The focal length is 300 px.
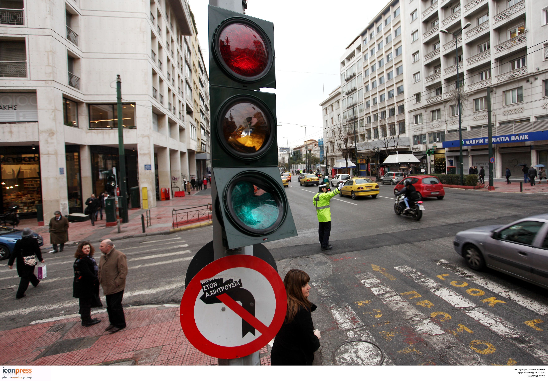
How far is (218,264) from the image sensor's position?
173 centimetres

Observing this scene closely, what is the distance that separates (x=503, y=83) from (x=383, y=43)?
2730cm

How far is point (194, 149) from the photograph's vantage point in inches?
1673

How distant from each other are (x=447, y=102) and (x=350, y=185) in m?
25.7

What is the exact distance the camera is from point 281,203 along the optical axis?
1.69 meters

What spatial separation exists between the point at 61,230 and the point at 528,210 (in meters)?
19.3

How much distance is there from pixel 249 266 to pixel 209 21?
1484 mm

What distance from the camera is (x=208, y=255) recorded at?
6.85ft

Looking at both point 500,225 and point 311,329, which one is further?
point 500,225

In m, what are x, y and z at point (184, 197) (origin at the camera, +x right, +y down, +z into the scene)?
(-9.48, 0.73, 31.50)

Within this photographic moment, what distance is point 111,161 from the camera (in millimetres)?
25312

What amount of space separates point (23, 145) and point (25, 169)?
1.73 m

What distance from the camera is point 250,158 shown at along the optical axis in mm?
1768

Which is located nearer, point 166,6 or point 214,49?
point 214,49

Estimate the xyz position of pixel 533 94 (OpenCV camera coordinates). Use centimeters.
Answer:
(2369, -876, 2719)

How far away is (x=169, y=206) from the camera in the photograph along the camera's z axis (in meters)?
23.4

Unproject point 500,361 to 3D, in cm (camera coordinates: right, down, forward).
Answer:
(261, 197, 344)

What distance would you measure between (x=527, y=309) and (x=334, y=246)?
15.7 feet

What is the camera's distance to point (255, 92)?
1865mm

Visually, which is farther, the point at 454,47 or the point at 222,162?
the point at 454,47

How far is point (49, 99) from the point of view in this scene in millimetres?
17750

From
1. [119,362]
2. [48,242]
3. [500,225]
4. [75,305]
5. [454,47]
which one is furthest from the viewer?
[454,47]

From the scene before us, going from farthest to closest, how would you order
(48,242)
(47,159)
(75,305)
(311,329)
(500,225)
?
1. (47,159)
2. (48,242)
3. (500,225)
4. (75,305)
5. (311,329)
